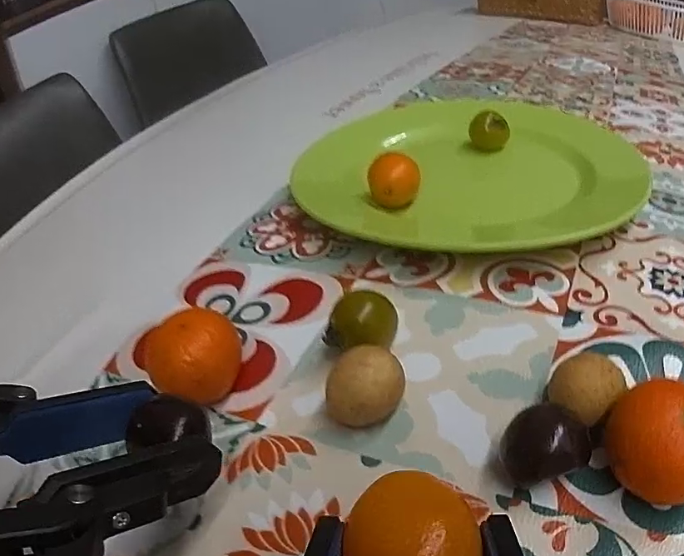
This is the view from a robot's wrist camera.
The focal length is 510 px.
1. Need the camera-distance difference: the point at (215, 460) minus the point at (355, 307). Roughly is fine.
-2 inches
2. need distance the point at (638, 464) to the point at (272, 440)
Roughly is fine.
5 inches
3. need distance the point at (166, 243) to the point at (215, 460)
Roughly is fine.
9 inches
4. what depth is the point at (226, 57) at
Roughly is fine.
45 inches
